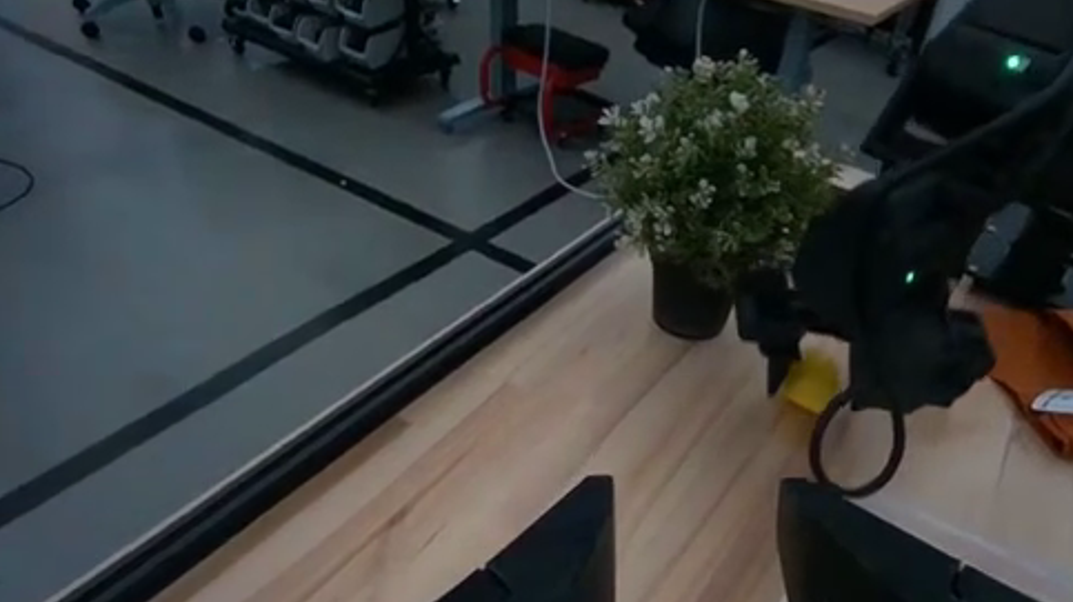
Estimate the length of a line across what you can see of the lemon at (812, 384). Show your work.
Actual size ≈ 5.2 cm
Endpoints: (798, 409), (830, 353)
Apparent size = √((830 − 798)² + (409 − 353)²) = 64 px
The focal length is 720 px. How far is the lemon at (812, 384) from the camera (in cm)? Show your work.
Depth = focal length × actual size / apparent size = 720 × 5.2 / 64 = 58.5 cm
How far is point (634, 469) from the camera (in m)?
0.51
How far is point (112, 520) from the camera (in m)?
1.43
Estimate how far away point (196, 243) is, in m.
2.17
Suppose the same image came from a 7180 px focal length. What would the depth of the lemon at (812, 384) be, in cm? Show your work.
Depth = focal length × actual size / apparent size = 7180 × 5.2 / 64 = 583.4 cm
